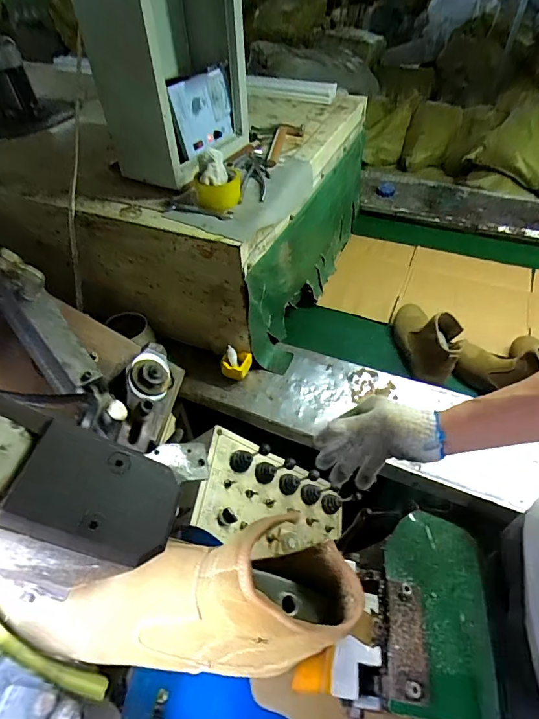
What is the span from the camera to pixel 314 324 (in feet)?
3.775

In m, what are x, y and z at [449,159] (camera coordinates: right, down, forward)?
(0.924, -1.030, 2.069)

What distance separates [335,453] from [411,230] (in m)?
1.149

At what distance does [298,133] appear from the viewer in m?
1.080

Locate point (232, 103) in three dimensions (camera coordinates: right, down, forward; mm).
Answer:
(-88, -616, 968)

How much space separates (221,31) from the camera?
2.912 ft

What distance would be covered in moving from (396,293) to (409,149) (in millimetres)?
1305

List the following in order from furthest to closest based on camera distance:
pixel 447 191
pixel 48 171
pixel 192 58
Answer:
pixel 447 191
pixel 48 171
pixel 192 58

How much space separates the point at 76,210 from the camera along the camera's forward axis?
2.829ft

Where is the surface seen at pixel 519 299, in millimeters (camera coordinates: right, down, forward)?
(744, -178, 1196)

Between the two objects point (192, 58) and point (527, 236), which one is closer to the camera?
point (192, 58)

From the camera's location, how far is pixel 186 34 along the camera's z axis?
906mm

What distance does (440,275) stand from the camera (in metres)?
1.258

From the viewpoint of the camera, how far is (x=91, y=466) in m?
0.177

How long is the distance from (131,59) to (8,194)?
1.437ft

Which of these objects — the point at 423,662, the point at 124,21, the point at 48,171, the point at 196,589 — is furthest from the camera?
the point at 48,171

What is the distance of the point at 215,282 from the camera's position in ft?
2.740

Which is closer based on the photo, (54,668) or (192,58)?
(54,668)

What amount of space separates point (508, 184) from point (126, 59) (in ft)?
5.865

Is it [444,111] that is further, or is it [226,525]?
[444,111]

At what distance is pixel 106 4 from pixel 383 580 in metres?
0.857

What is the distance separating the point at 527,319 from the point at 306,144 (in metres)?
0.796

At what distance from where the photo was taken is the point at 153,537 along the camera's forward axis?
0.176 meters
